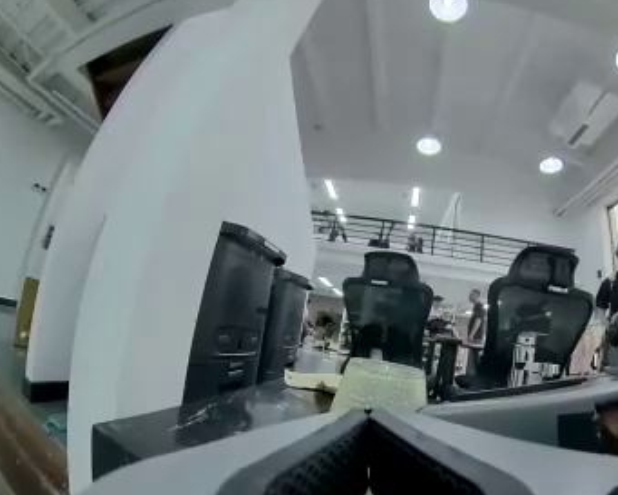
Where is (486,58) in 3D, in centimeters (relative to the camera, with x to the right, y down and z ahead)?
(299.2, -354.1, 381.8)

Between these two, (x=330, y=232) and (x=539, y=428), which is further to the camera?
(x=330, y=232)

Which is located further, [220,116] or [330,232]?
[330,232]

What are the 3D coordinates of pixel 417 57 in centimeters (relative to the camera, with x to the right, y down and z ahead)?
(186.8, -365.2, 439.4)

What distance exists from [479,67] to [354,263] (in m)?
4.726

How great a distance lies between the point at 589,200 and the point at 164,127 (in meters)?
7.986

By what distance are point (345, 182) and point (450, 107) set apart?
9.998 ft

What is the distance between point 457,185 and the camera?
5.846 metres

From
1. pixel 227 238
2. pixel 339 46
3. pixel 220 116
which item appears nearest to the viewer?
pixel 220 116

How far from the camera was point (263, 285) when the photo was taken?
138.3cm

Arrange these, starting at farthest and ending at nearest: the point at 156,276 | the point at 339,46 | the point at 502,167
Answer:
the point at 502,167
the point at 339,46
the point at 156,276

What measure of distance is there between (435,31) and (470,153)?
297.7 cm

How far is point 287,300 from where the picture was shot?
1910 mm

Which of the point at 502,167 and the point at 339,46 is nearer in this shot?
the point at 339,46

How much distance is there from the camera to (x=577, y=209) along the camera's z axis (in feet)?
15.772

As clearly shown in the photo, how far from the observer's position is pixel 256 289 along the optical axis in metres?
1.327

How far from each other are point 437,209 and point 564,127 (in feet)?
11.254

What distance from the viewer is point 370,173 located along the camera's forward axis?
254.22 inches

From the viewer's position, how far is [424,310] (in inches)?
47.17

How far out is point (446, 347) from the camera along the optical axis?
1.214 meters

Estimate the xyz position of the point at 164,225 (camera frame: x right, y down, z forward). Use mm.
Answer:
(-351, -56, 651)

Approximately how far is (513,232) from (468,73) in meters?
3.722

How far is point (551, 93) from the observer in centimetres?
362.0
